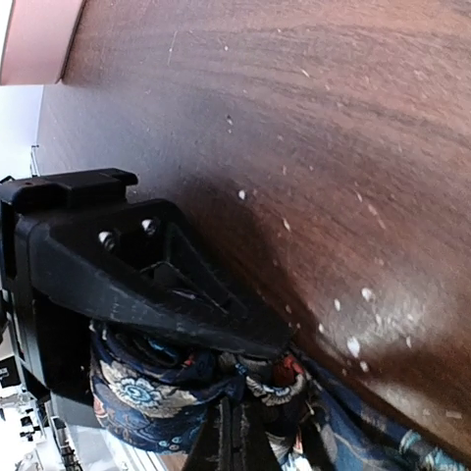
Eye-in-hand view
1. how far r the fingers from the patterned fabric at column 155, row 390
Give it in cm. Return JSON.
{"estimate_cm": 2.6}
